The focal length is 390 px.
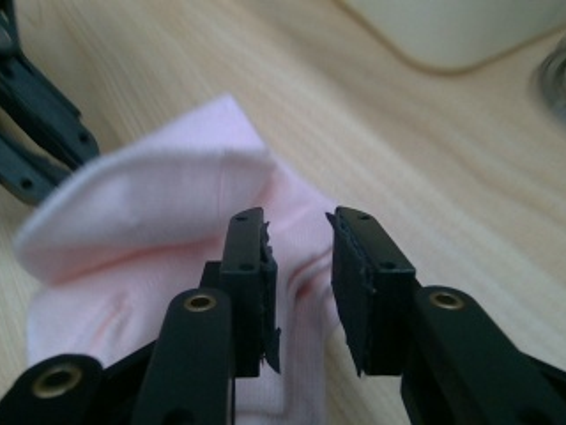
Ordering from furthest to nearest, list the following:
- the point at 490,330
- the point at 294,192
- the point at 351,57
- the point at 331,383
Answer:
the point at 351,57 > the point at 294,192 > the point at 331,383 > the point at 490,330

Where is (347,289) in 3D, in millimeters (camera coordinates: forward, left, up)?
(77, -13, -15)

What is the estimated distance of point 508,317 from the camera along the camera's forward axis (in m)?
0.122

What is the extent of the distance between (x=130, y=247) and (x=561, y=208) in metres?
0.149

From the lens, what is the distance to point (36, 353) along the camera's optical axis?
0.104 metres

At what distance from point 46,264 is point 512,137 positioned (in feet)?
0.570

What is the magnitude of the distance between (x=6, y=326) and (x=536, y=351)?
0.539 ft

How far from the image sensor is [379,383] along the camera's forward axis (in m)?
0.112

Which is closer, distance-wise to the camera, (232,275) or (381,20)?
(232,275)

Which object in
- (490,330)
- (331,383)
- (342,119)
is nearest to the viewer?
(490,330)

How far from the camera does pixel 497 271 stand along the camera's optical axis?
0.427ft

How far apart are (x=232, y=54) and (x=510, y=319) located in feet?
0.520

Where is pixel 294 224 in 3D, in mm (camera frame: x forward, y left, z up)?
(123, -3, -4)

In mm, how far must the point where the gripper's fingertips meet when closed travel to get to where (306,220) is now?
13

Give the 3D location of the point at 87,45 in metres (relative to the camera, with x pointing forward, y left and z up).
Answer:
(0.188, 0.098, 0.084)

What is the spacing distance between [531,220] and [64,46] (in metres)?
0.222

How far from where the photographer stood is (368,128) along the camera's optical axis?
16.2 centimetres

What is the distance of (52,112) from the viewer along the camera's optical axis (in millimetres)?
119

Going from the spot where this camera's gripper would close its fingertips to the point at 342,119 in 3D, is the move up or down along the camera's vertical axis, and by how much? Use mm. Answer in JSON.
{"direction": "up", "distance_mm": 46}

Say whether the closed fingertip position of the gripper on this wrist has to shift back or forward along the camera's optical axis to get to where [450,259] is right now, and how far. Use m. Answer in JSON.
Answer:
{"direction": "forward", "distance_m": 0.019}

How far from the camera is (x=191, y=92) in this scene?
0.171 meters

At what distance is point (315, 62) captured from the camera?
0.182 m

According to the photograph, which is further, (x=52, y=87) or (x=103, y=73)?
(x=103, y=73)

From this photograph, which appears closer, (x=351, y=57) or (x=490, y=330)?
(x=490, y=330)

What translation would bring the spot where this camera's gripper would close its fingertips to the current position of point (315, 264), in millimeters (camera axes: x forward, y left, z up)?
(6, -6, -9)

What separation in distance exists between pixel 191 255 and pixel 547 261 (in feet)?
0.385

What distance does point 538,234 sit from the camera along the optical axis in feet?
0.451
